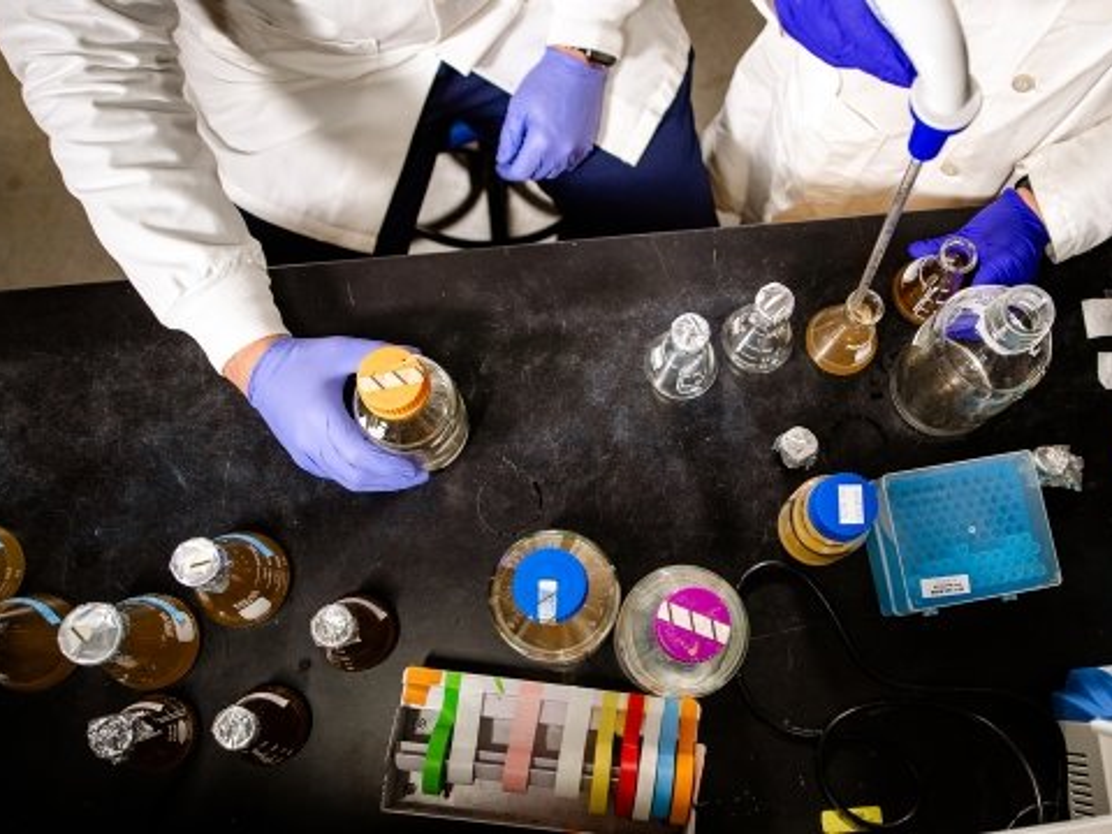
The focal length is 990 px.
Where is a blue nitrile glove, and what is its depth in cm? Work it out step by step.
Position in the image: (323, 413)
Endpoints: (272, 344), (383, 489)
Size in the image = sqrt((383 - 272)**2 + (489 - 344)**2) = 183 px
True size ~ 13.6 cm
Distance = focal length * true size / size in the image = 990 * 13.6 / 183 = 73.6 cm
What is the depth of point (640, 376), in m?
0.781
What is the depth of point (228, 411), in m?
0.782
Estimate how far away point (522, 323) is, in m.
0.791
